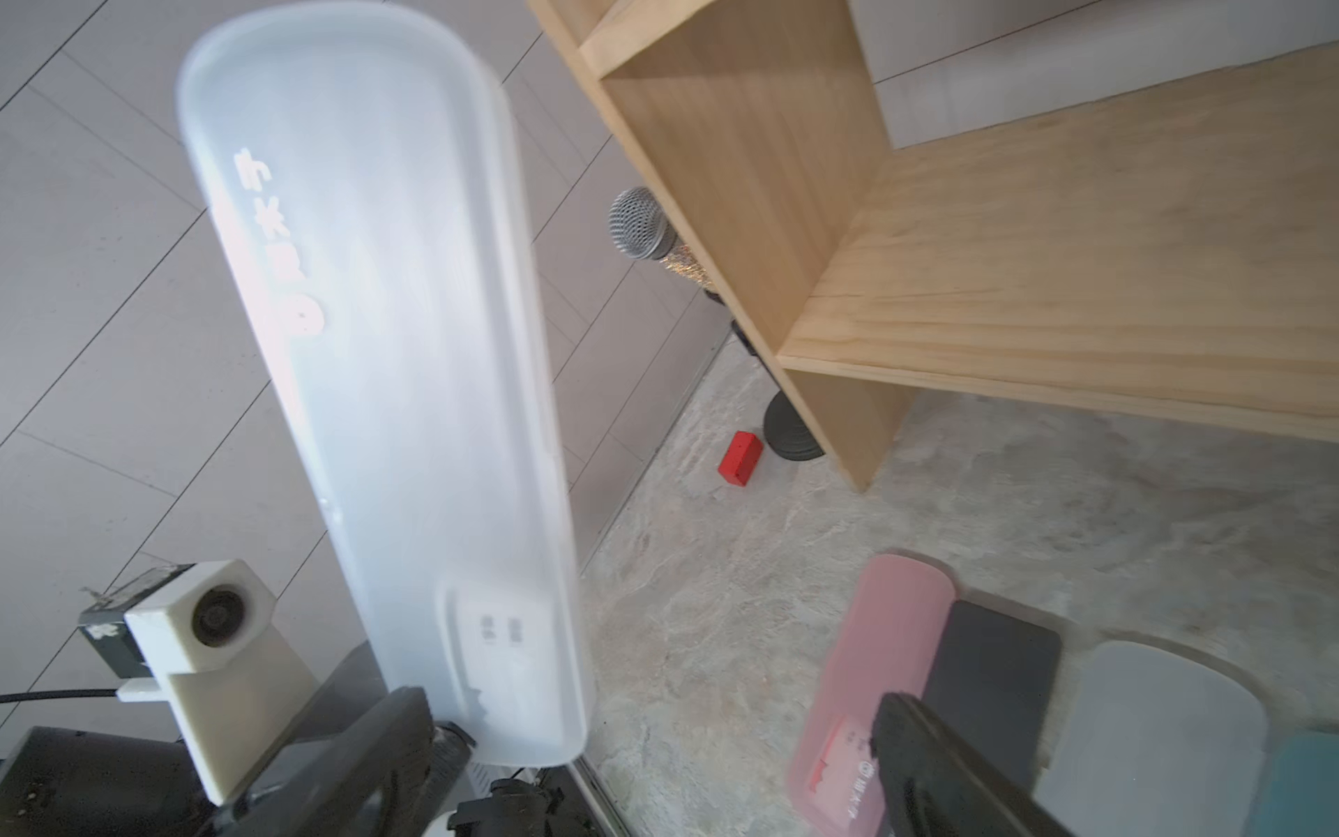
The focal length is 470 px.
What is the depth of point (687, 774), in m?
0.465
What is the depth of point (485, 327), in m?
0.113
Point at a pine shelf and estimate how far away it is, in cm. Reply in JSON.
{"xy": [1052, 275], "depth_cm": 25.2}
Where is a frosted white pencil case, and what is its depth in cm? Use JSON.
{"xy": [391, 362], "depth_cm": 11.7}
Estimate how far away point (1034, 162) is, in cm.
29.3
